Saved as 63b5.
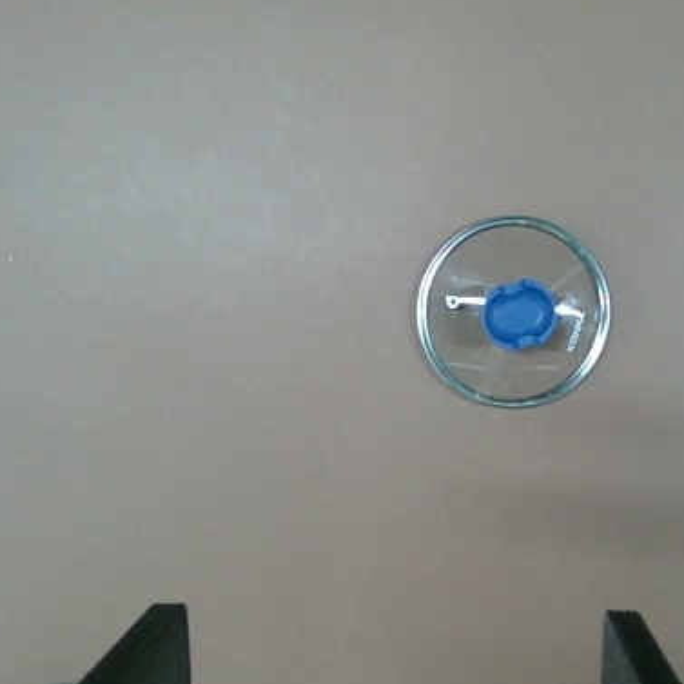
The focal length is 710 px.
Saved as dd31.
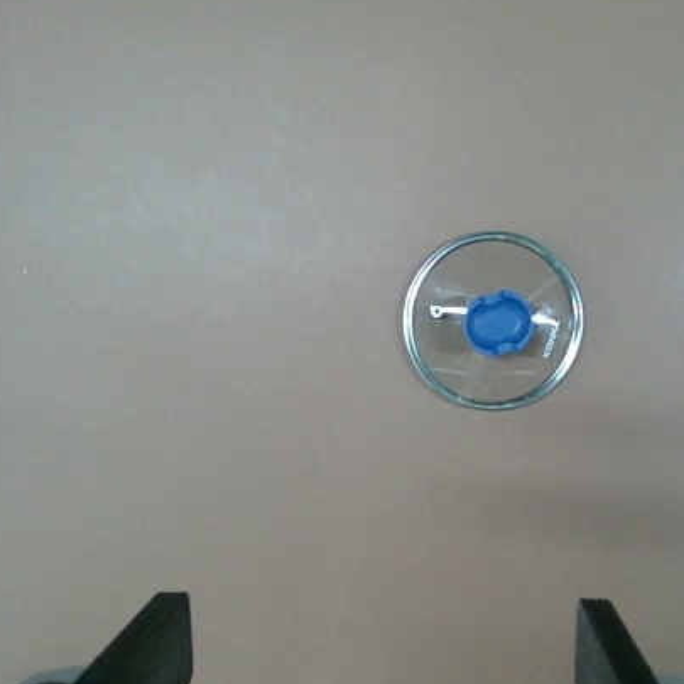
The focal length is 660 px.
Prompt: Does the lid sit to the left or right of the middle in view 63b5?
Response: right

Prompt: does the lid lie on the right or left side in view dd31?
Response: right

